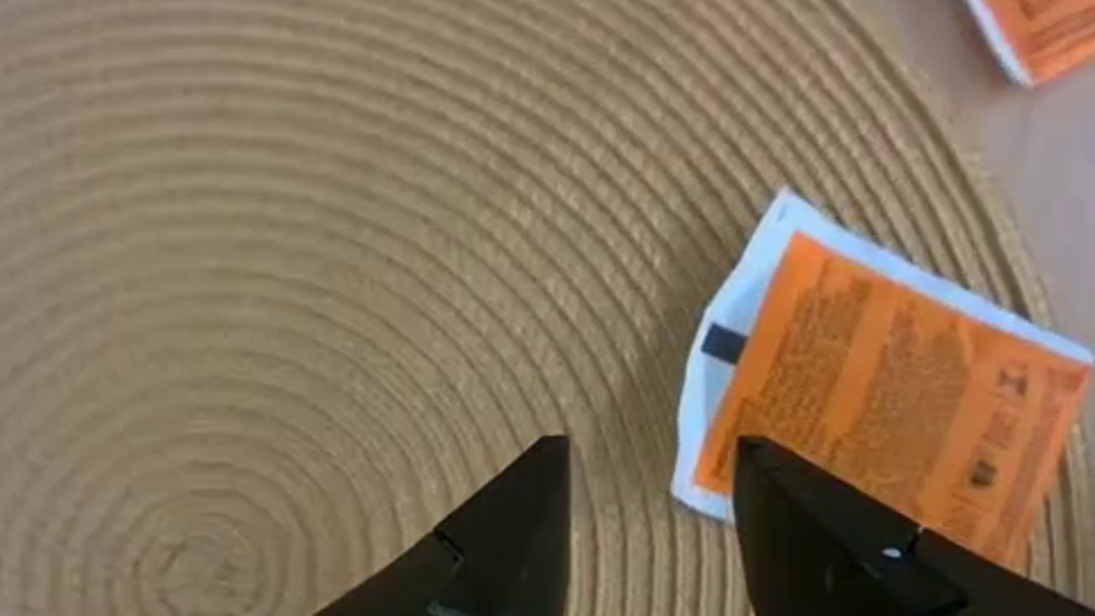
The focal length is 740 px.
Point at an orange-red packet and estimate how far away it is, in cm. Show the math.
Pixel: (915, 398)
Endpoints: (743, 356), (1052, 487)
Span in pixels = sqrt((1052 - 743)^2 + (487 - 356)^2) = 336 px
True span ≈ 7.2 cm
Depth = focal length * true span / span in pixels = 740 * 7.2 / 336 = 15.9 cm
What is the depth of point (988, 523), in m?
0.15
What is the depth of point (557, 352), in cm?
15.4
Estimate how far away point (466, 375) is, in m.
0.15
